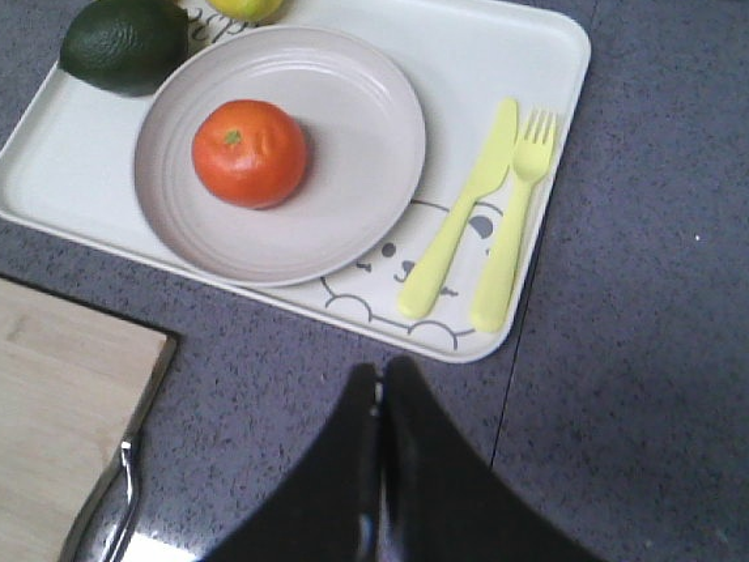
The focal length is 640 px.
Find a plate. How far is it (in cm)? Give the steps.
Position in the image: (352, 101)
Endpoints: (135, 156), (424, 156)
Span in the image = 424 - 135 = 289 px
Physical span ≈ 19.5 cm
Depth = focal length × physical span / span in the image = 640 × 19.5 / 289 = 43.2 cm
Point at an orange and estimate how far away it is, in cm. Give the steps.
Position in the image: (247, 147)
Endpoints: (193, 138), (305, 166)
Span in the image = √((305 - 193)² + (166 - 138)²) = 115 px
Physical span ≈ 7.1 cm
Depth = focal length × physical span / span in the image = 640 × 7.1 / 115 = 39.5 cm
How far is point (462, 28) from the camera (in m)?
0.478
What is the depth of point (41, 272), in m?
0.440
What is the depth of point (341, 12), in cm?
49.6
